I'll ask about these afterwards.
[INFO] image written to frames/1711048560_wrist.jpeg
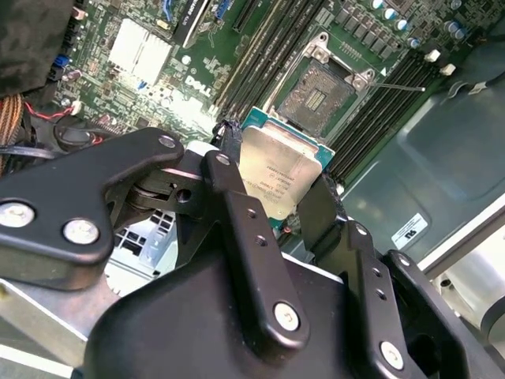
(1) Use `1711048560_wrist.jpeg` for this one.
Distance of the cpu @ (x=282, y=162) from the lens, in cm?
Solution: approx. 15.0 centimeters
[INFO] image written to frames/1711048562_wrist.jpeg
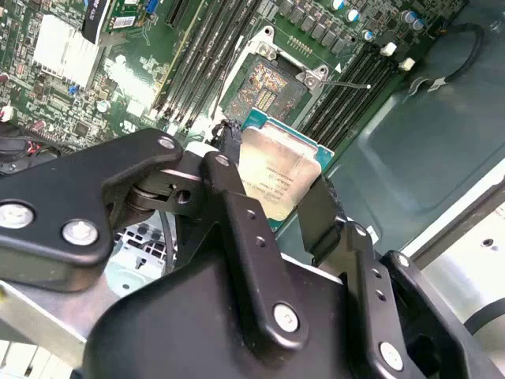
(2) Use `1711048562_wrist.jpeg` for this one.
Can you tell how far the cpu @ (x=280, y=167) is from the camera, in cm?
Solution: approx. 15.2 centimeters
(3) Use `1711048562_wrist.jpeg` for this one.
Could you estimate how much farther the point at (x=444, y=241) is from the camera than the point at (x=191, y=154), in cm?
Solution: approx. 3.1 centimeters
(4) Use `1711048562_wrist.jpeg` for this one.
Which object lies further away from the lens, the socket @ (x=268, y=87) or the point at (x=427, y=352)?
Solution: the socket @ (x=268, y=87)
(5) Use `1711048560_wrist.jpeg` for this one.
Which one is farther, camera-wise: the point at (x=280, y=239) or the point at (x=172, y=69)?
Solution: the point at (x=280, y=239)
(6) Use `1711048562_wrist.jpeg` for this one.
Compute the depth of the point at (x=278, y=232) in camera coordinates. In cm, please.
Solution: approx. 33.4 centimeters
